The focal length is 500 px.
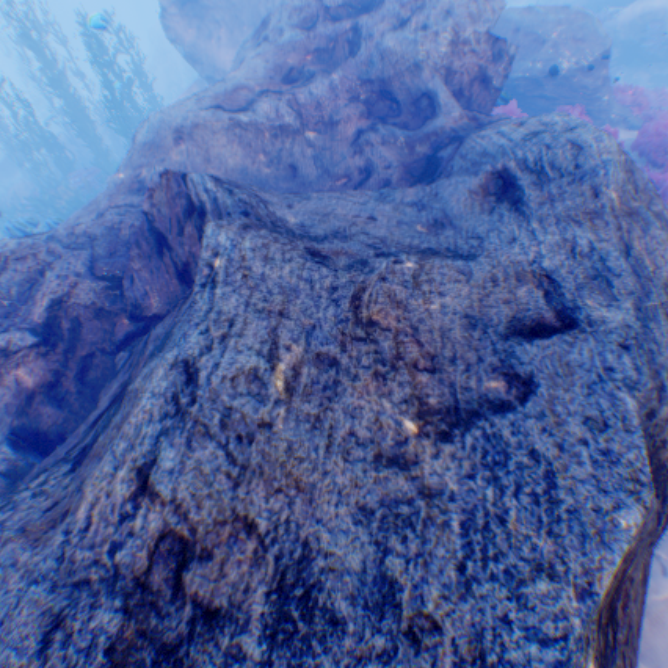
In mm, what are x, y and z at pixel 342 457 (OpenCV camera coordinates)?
(55, 753, 3177)

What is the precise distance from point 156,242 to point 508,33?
1177 centimetres

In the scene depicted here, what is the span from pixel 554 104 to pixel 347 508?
13599mm

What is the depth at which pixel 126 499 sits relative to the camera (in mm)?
3233

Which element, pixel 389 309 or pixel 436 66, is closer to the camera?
pixel 389 309

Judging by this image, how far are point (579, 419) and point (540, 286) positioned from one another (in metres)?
1.28

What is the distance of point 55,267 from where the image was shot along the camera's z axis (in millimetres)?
6258

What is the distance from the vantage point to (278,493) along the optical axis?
3077 millimetres

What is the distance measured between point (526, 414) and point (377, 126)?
20.9 ft

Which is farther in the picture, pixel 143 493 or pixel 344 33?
pixel 344 33

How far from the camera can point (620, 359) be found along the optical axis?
3.34 m

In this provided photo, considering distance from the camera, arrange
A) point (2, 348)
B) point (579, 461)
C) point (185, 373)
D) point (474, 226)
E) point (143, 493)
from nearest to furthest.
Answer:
point (579, 461) < point (143, 493) < point (185, 373) < point (474, 226) < point (2, 348)

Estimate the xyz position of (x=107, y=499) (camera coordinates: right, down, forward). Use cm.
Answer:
(-142, 103, 326)

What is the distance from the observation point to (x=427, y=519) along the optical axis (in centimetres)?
288

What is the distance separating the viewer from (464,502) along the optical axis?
9.53 feet

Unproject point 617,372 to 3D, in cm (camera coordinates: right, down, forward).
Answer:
(185, 24, 327)

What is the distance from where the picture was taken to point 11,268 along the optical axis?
20.3 ft

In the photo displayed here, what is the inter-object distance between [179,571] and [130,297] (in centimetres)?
408

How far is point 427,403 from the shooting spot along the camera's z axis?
132 inches

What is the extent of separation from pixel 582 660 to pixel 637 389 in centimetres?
166

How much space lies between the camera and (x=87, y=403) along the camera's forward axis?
6082mm

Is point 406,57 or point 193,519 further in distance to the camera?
point 406,57

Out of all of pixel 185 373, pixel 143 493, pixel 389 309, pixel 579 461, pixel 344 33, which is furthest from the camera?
pixel 344 33
